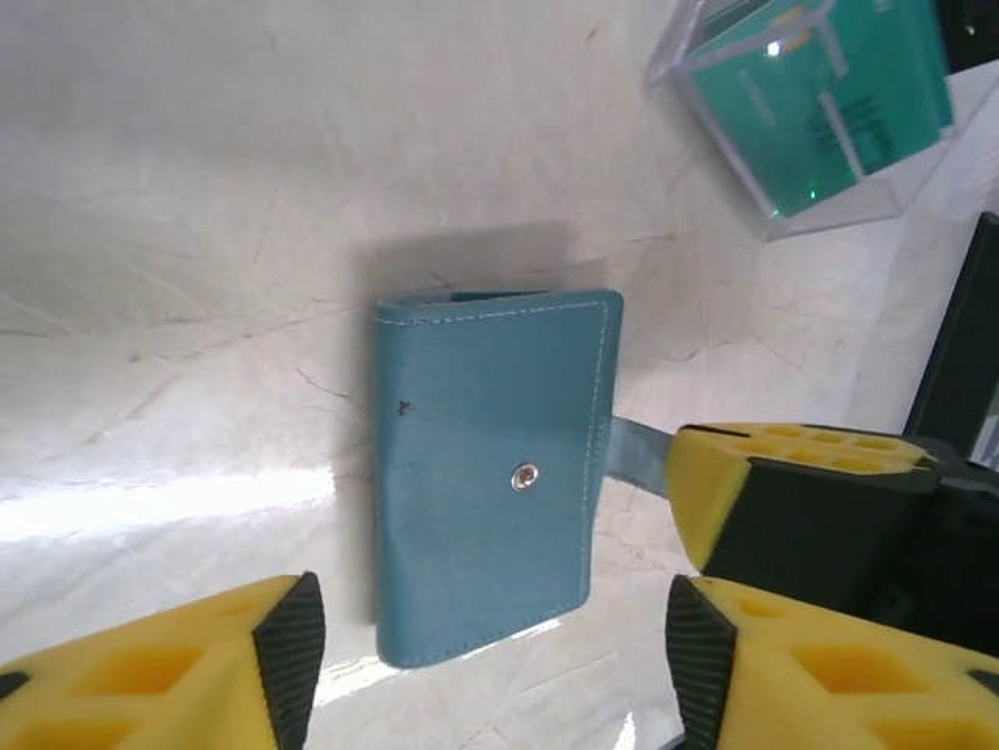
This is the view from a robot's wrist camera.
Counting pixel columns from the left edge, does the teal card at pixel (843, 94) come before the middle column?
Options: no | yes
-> no
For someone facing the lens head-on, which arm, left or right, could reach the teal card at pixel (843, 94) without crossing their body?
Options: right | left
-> left
